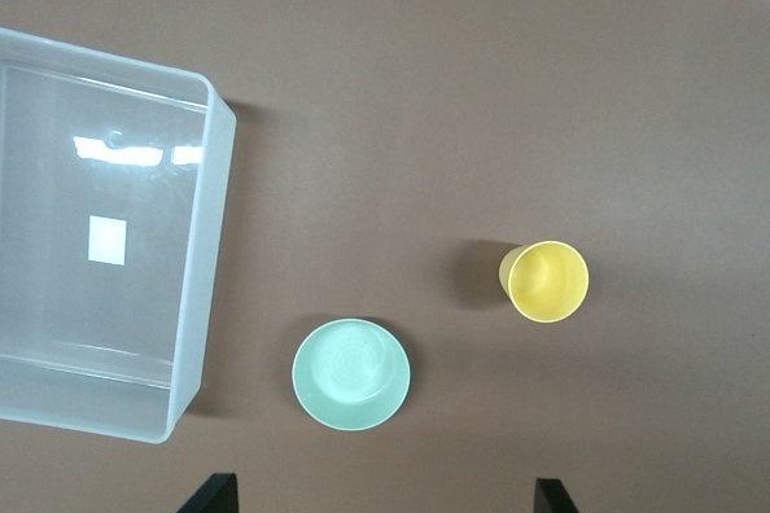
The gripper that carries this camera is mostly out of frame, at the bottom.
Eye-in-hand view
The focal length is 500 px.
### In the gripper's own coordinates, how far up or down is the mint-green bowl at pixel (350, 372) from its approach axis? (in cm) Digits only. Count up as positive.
-3.4

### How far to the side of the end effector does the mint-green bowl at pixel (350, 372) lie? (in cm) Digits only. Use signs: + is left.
+6.6

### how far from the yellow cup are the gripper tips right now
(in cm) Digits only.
42.1

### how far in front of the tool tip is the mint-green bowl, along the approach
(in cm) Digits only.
39.3

